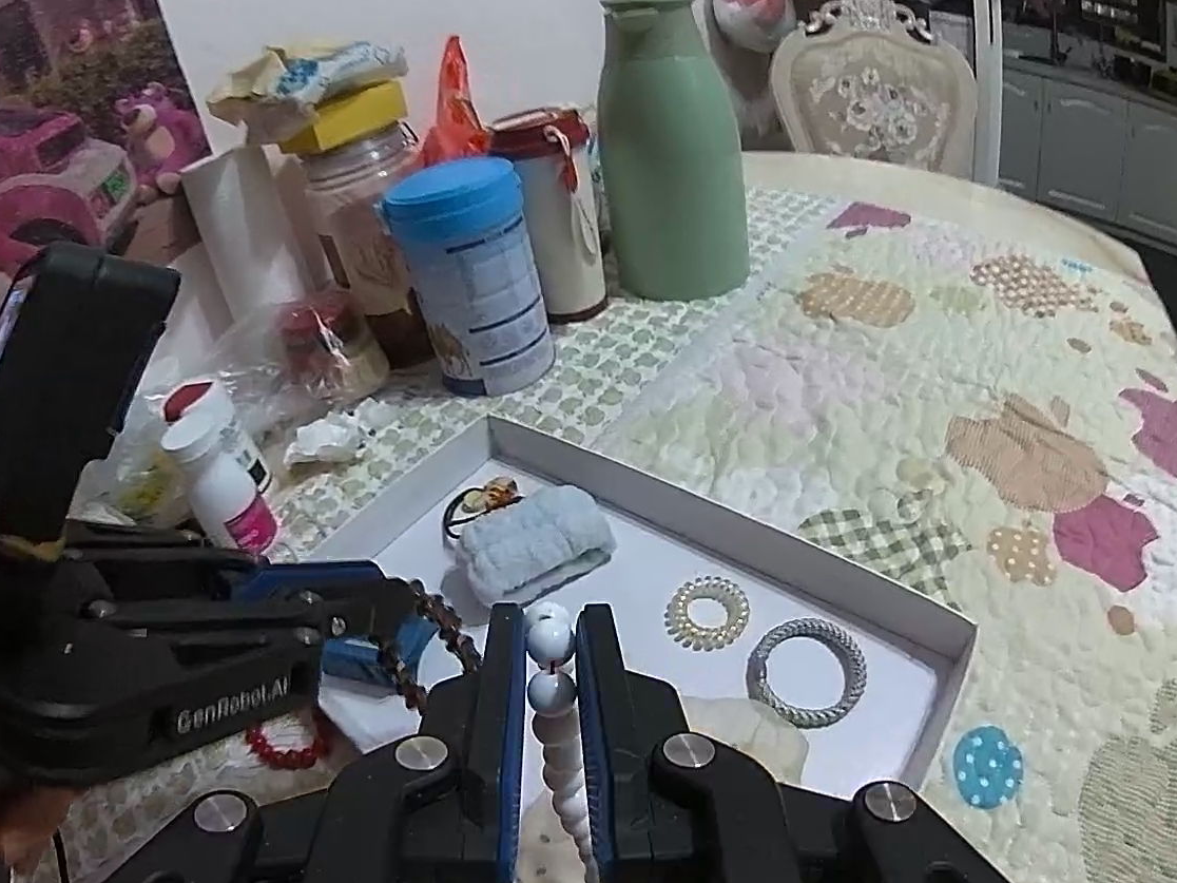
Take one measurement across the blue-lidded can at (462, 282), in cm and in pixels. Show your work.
Real span ≈ 9.4 cm
Opposite edges: (418, 299), (532, 256)
Span in the image = √((532 - 418)² + (299 - 256)²) = 122 px
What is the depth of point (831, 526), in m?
0.356
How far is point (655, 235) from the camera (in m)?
0.556
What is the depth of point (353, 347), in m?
0.532
